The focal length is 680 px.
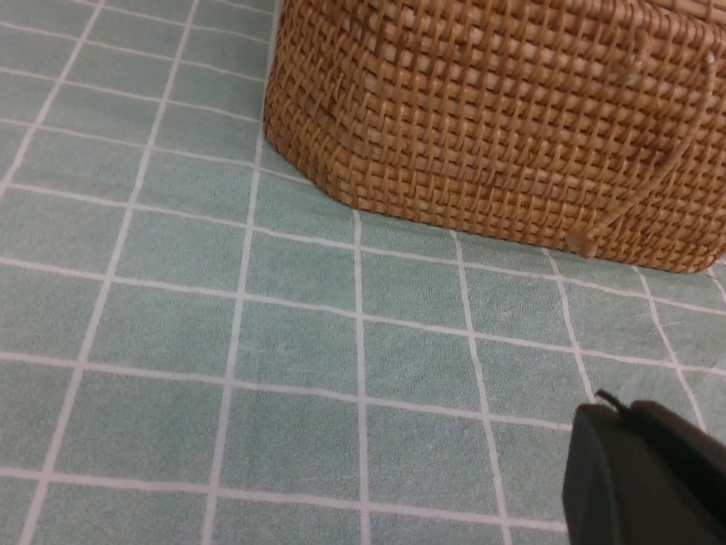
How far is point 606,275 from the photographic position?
1.129ft

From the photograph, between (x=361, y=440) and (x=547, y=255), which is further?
(x=547, y=255)

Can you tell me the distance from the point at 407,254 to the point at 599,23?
0.121 meters

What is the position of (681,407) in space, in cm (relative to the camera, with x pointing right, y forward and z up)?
(13.6, 29.5, -5.8)

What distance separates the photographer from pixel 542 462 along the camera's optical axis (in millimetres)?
251

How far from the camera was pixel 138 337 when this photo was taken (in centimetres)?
23.9

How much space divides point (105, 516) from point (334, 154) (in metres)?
0.172

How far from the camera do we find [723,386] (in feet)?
1.026

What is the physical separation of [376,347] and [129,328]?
0.093m

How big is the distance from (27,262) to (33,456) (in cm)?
8.0

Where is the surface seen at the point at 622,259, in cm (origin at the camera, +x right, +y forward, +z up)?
(12.9, 34.3, 0.7)

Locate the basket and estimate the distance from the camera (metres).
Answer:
[544,129], 0.281 metres

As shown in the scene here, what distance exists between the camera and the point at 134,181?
0.970 feet

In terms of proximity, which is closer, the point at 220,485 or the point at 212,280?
the point at 220,485

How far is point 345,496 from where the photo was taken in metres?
0.218

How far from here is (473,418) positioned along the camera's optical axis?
0.257 m

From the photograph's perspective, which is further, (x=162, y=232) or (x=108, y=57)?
(x=108, y=57)

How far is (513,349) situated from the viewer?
0.290 meters
